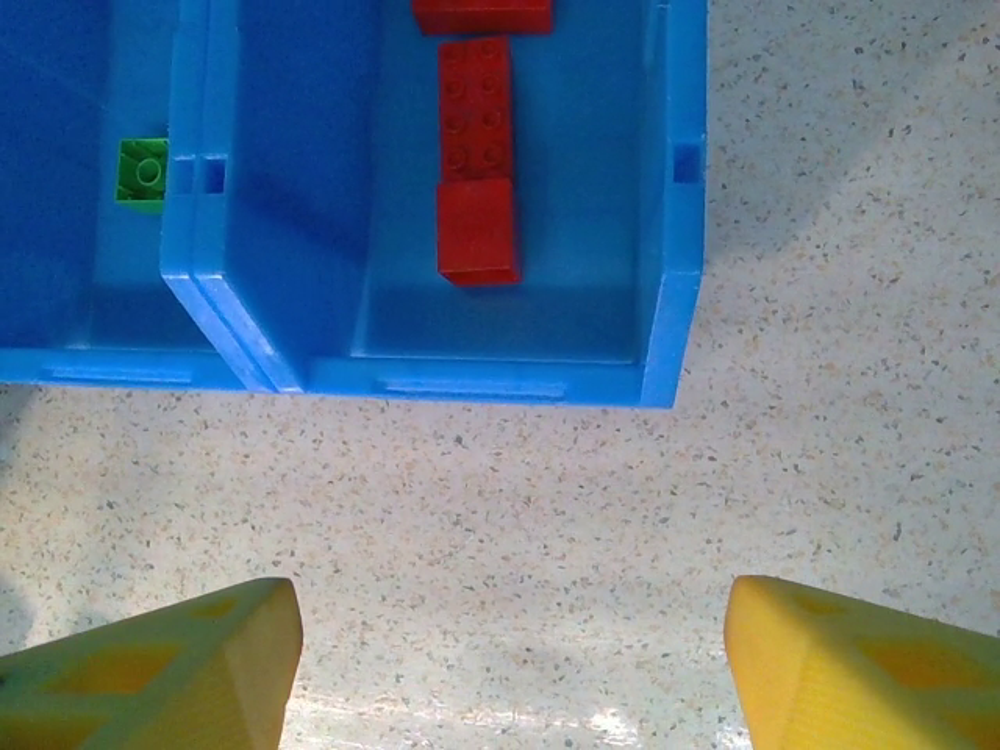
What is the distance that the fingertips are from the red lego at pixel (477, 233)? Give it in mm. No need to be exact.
Estimated at 187 mm.
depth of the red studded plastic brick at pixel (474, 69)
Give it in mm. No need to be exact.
It's 268 mm away.
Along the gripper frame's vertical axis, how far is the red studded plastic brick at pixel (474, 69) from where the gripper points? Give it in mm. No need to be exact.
Move the gripper 77 mm up.
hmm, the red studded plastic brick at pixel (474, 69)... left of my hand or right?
From what I can see, left.
